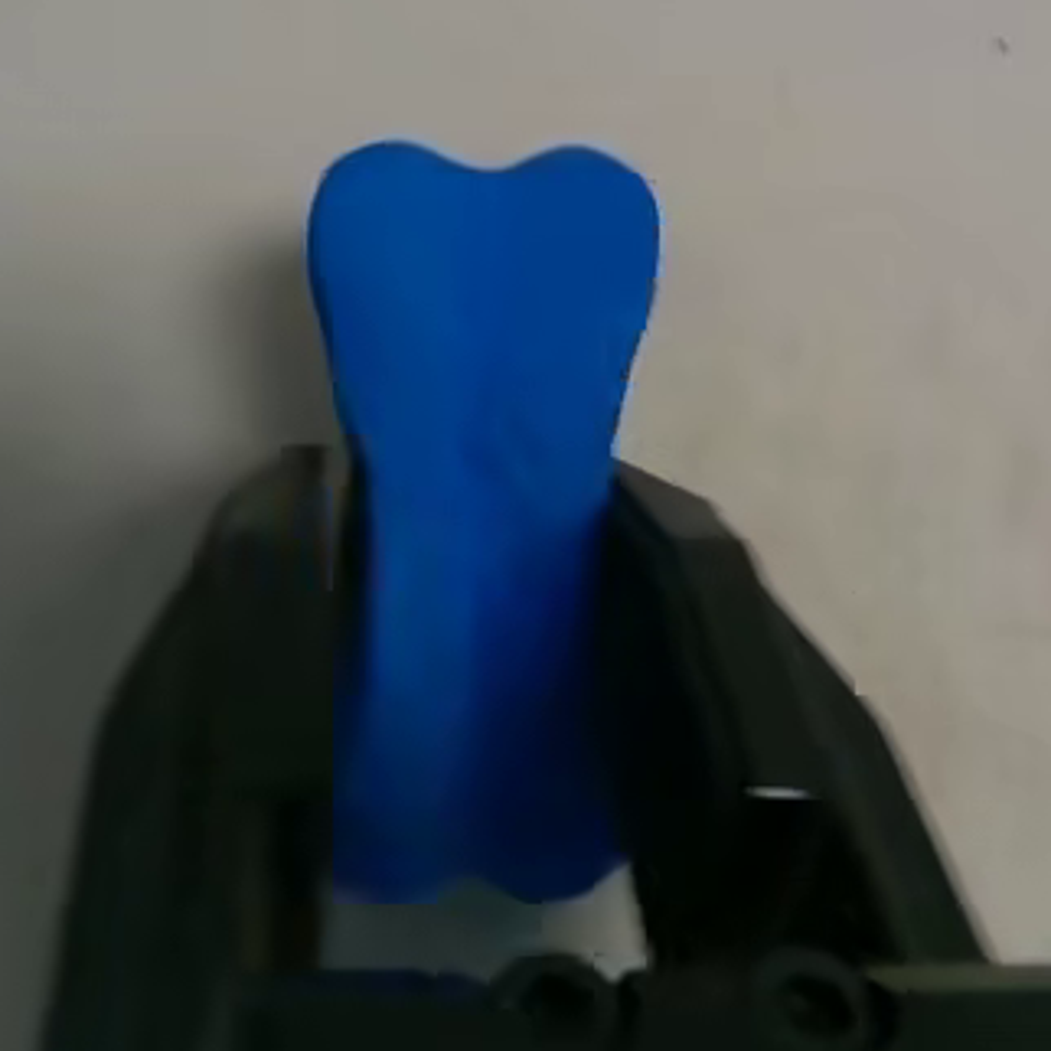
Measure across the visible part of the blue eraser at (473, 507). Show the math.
Actual size ≈ 6.4 cm
Edges: (460, 879), (486, 168)
Apparent size = √((486 - 460)² + (879 - 168)²) = 711 px
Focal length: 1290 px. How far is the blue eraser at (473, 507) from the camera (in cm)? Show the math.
Depth = focal length · actual size / apparent size = 1290 · 6.4 / 711 = 11.6 cm
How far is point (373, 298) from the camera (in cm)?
11.7
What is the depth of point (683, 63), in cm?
15.6
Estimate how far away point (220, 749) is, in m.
0.08
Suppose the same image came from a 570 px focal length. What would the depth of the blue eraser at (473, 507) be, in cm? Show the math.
Depth = focal length · actual size / apparent size = 570 · 6.4 / 711 = 5.1 cm
